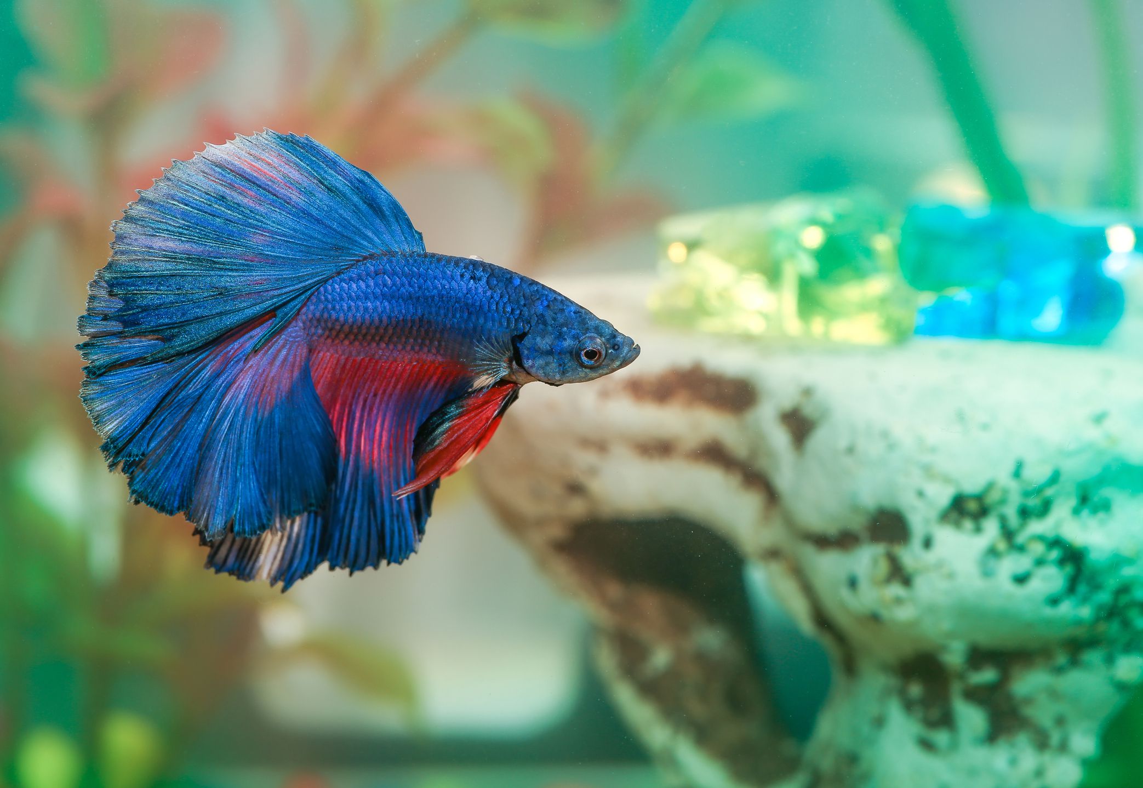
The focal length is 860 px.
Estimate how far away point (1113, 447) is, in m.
0.140
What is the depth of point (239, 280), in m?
0.097
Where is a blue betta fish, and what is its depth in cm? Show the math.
Pixel: (308, 359)
Edges: (79, 327), (632, 359)
Size in the image = √((632 − 79)² + (359 − 327)²) = 554 px
Real size ≈ 6.2 cm
Depth = focal length × real size ÷ size in the image = 860 × 6.2 ÷ 554 = 9.6 cm
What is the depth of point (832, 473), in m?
0.147
